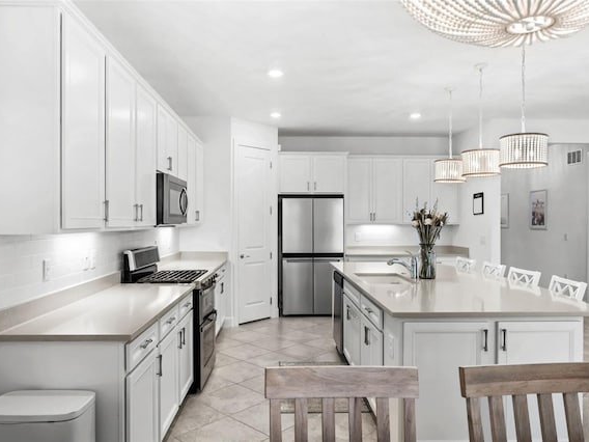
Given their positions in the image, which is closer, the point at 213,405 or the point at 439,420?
the point at 439,420

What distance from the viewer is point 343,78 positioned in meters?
3.87

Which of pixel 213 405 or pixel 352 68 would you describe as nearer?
pixel 213 405

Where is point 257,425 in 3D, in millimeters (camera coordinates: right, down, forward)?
(-244, 1352, 2765)

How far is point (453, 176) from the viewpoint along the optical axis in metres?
4.07

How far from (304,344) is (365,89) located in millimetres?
2730

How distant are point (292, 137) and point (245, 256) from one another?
2134mm

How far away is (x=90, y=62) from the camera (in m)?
2.09

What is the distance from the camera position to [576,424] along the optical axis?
3.81ft

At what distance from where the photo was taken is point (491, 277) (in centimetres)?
356

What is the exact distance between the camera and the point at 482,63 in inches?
139

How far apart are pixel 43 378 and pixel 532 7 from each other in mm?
2356

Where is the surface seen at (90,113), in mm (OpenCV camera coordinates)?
(-1023, -538, 2083)

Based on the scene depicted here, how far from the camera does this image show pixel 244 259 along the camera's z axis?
5.43 m

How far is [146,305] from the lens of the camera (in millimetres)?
2407

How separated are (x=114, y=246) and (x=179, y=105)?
7.07 ft

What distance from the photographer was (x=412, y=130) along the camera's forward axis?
6.18 m

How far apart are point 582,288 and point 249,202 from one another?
379cm

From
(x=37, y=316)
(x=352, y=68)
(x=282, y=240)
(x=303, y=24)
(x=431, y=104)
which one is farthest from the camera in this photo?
(x=282, y=240)

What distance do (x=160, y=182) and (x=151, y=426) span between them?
1.74 m

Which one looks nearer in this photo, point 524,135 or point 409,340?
point 409,340

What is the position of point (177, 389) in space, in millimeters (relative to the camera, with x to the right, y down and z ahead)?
(-755, 1090, 2698)

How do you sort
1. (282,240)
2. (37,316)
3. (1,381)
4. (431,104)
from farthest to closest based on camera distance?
(282,240), (431,104), (37,316), (1,381)
